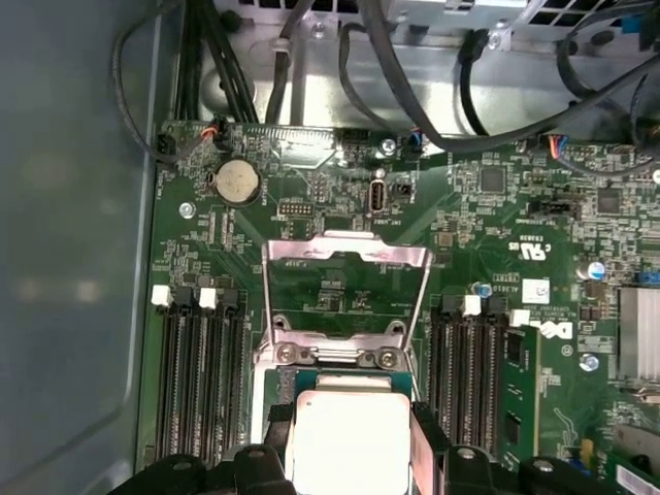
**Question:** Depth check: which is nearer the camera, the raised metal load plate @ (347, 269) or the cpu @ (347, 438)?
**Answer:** The cpu is closer to the camera.

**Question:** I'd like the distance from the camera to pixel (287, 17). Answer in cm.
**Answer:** Roughly 21.1 cm from the viewpoint.

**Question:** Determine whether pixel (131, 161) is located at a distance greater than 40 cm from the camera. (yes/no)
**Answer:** no

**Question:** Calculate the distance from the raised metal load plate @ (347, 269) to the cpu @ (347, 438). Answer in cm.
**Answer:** About 7.6 cm apart.

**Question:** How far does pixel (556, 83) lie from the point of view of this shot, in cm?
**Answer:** Around 21.6 cm.

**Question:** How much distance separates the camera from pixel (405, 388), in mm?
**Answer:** It's 151 mm away.

